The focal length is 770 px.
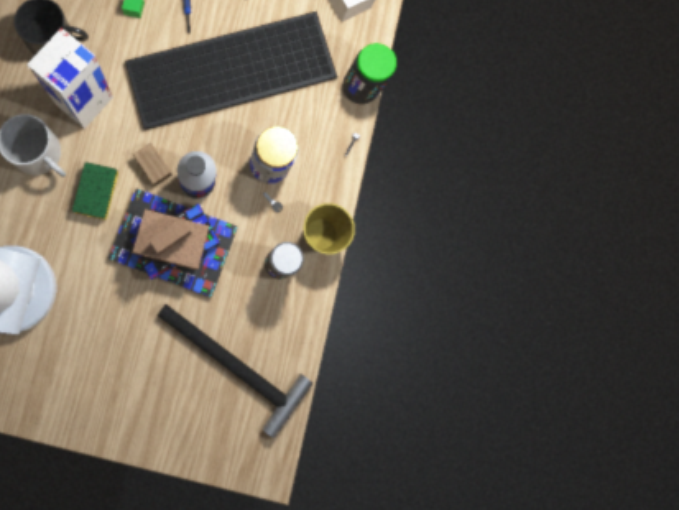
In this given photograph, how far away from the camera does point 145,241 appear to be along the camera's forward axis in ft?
4.014

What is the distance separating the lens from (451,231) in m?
2.385

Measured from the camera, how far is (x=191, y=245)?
4.053 ft

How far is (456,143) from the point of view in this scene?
7.906ft

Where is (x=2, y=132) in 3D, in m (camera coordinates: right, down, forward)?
(-0.546, -0.196, 1.191)

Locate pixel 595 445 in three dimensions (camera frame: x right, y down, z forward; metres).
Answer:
(0.735, 0.544, 2.406)

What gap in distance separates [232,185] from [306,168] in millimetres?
134

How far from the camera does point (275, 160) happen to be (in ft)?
3.944

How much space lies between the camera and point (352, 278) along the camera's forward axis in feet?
7.625

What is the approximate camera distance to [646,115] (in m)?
2.519

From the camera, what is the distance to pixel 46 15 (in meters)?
1.298

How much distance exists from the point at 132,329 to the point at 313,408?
3.510 feet

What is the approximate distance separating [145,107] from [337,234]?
401 millimetres
